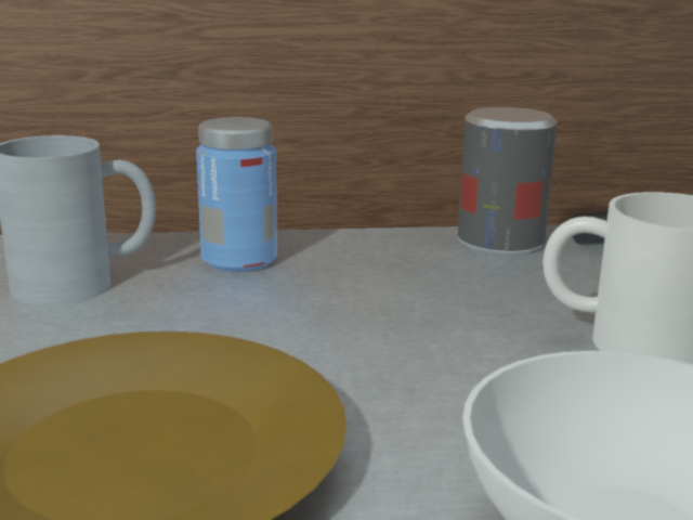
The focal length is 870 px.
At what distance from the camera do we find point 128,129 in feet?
2.972

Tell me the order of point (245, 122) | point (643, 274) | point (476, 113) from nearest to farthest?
point (643, 274), point (245, 122), point (476, 113)

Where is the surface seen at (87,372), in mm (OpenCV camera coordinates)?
(-146, 63, 493)

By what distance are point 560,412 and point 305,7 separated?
581 mm

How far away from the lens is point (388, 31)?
90.0 cm

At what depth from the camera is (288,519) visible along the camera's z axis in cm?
38.9

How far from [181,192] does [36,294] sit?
34.7 centimetres

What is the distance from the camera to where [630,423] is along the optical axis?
428 mm

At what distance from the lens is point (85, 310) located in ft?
1.970

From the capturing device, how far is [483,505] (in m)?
0.400

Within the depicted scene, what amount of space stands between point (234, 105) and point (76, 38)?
168 millimetres

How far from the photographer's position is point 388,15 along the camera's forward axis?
0.894 meters

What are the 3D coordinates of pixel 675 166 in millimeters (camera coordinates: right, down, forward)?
(371, -106, 985)

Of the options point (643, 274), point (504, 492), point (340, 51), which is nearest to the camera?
point (504, 492)

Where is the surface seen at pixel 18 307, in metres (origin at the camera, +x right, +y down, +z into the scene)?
(-0.227, 0.033, 0.604)

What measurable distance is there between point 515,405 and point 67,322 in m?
0.315

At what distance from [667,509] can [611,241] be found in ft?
0.614

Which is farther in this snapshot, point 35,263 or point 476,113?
point 476,113

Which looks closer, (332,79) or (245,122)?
(245,122)

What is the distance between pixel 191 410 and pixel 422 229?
0.363 m

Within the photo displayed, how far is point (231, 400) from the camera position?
0.477m

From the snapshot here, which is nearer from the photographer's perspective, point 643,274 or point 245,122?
point 643,274

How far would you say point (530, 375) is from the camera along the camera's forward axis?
1.387ft
